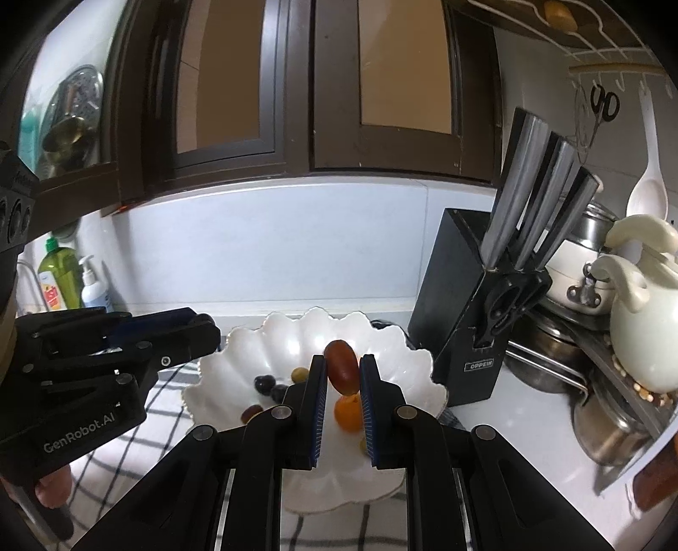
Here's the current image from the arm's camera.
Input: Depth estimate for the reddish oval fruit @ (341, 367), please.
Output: The z-distance from the camera to the reddish oval fruit @ (341, 367) is 12.0 cm.
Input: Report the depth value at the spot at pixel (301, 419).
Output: In camera coordinates, the spot at pixel (301, 419) has a depth of 7.8 cm.
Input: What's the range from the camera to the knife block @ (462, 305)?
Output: The distance from the camera to the knife block @ (462, 305) is 23.7 cm.
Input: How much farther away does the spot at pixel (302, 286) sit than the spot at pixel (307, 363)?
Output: Seen from the camera, the spot at pixel (302, 286) lies further off than the spot at pixel (307, 363) by about 6.0 cm.
